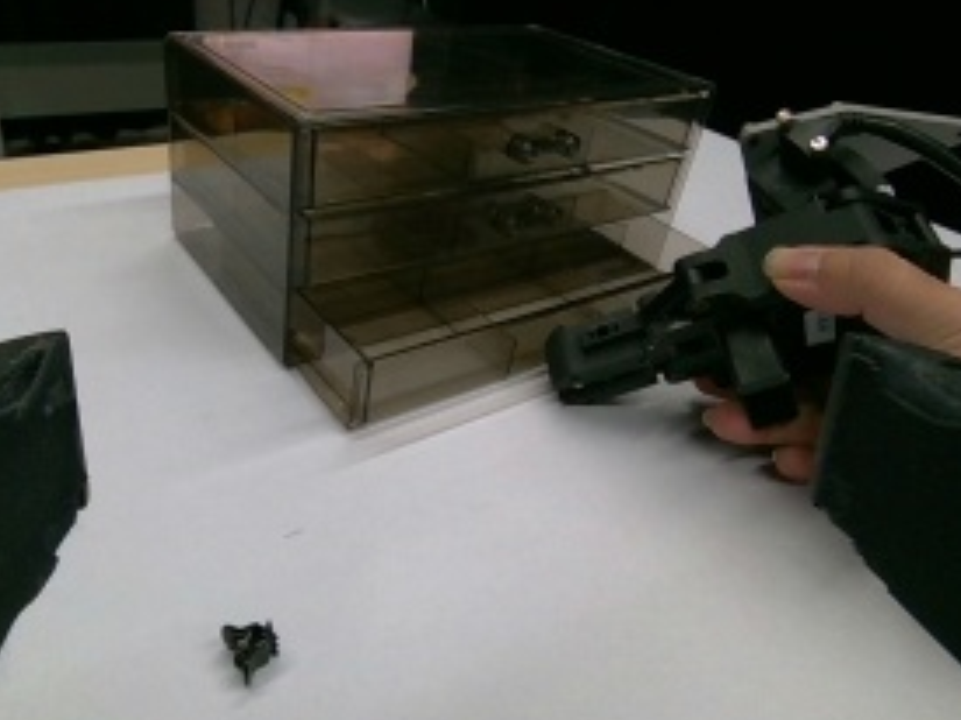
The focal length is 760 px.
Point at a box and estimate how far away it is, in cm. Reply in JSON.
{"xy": [431, 169], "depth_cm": 30.2}
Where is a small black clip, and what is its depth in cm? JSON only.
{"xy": [253, 641], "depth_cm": 20.2}
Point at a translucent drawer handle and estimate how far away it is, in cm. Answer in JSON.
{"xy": [529, 145], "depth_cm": 32.5}
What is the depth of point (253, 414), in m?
0.290
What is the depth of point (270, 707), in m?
0.195
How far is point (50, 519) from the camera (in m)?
0.086
